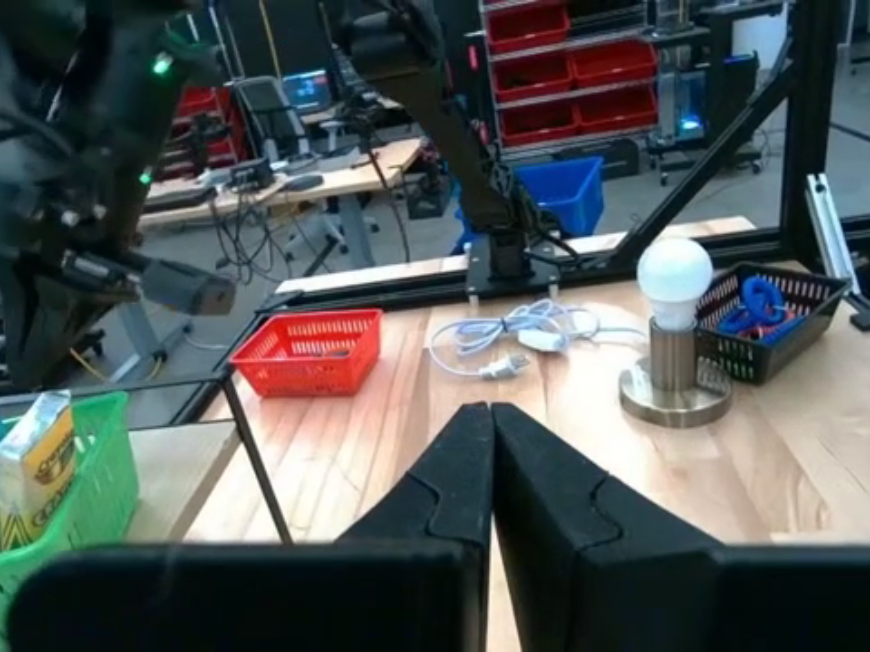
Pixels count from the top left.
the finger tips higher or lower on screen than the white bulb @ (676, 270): lower
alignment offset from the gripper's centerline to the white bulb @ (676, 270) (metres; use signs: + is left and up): (-0.182, -0.060)
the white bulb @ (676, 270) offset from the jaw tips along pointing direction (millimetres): 366
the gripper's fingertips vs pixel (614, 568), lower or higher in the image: higher
